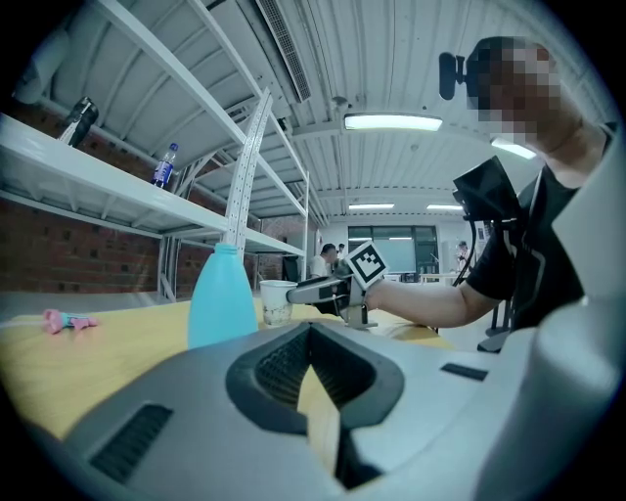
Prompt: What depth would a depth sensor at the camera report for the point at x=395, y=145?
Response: About 193.5 cm from the camera.

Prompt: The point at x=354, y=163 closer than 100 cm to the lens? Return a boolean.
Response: false

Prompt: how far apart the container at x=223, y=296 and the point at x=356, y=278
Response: Around 20.1 cm.

